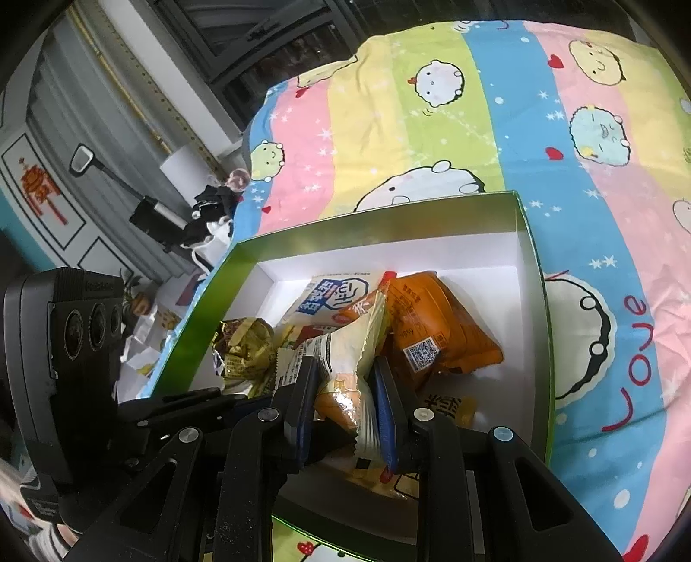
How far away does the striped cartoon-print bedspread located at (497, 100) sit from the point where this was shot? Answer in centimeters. 23.9
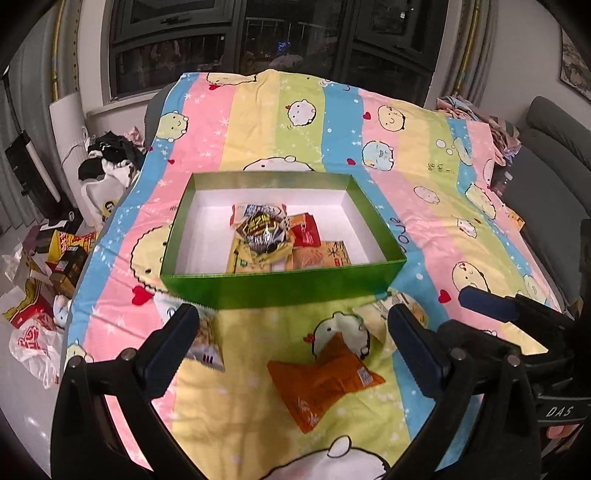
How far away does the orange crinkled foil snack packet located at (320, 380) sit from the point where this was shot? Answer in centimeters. 16.5
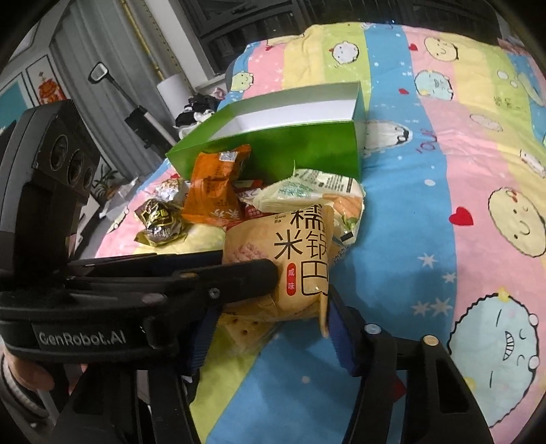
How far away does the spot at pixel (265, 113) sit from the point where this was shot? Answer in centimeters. 37.0
